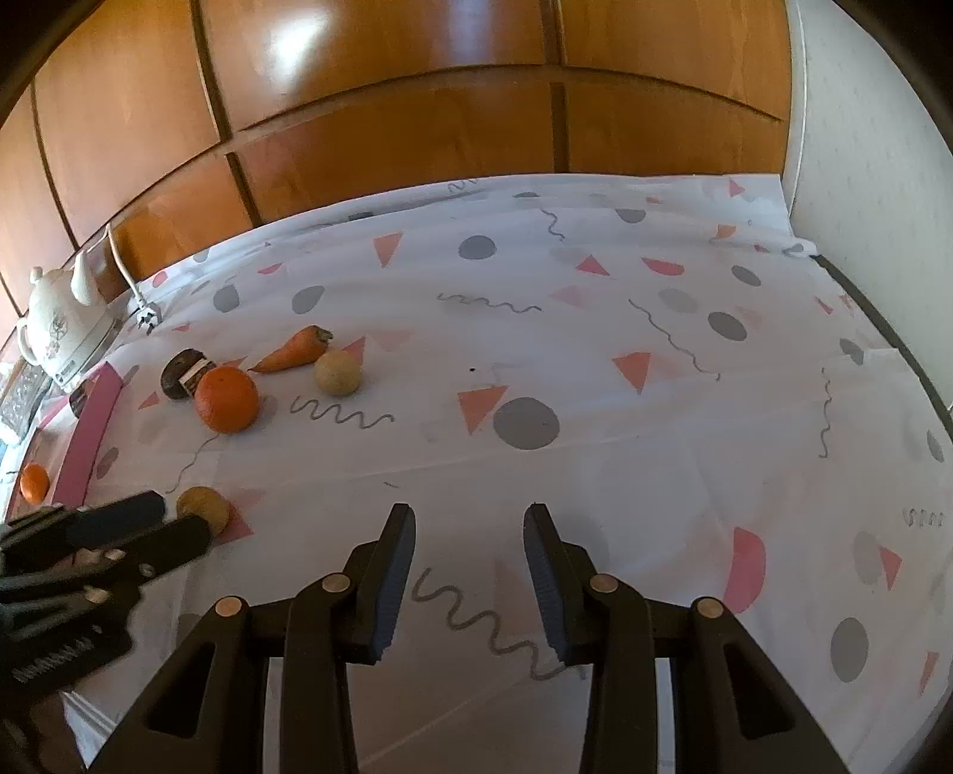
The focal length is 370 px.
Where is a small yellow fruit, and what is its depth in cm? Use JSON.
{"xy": [335, 369], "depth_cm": 18.1}
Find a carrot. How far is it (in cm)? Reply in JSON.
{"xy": [309, 342], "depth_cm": 20.4}
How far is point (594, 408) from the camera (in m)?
0.164
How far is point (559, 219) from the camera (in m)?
0.256
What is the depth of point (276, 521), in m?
0.143
